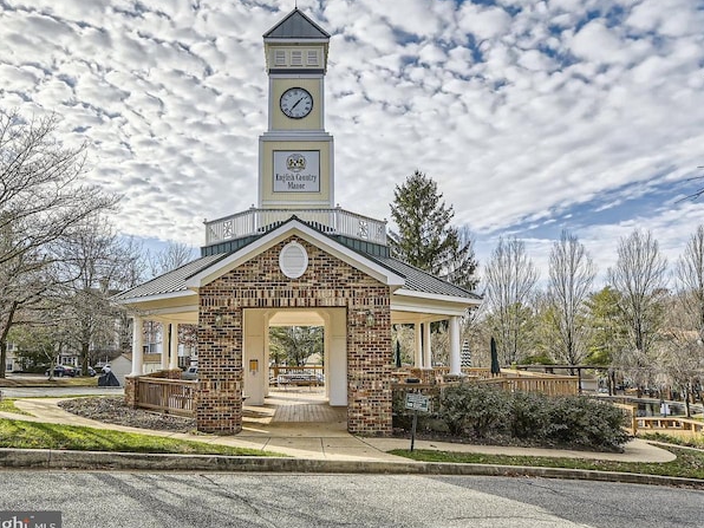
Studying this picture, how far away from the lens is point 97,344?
40092 millimetres

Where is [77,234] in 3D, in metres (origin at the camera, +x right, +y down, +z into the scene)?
(-6.39, -0.69, 12.30)

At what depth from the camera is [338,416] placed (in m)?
14.8

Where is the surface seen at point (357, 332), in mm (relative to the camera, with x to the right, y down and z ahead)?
(119, 1562, 12155)

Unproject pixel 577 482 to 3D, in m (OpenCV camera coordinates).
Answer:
(3.78, 3.67, 9.02)

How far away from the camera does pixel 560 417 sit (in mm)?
12205

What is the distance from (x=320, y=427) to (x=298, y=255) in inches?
170

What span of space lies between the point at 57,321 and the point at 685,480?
43.8 ft

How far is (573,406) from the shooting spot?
483 inches

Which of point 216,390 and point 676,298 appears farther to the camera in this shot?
point 676,298

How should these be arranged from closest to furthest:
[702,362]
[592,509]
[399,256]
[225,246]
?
[592,509] → [225,246] → [702,362] → [399,256]

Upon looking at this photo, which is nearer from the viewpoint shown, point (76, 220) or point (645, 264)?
point (76, 220)

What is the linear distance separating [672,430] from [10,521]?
21.5 m

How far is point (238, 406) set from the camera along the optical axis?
11799 millimetres

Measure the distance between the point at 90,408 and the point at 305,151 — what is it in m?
10.5

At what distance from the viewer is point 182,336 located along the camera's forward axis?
40.4 metres

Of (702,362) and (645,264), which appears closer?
(702,362)

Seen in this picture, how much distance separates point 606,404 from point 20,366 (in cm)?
4798

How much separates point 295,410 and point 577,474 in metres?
8.77

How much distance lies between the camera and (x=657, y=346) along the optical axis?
2945 cm

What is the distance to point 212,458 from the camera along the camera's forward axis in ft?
27.7

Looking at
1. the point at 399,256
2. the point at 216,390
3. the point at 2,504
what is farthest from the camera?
the point at 399,256

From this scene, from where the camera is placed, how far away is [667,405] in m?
30.0
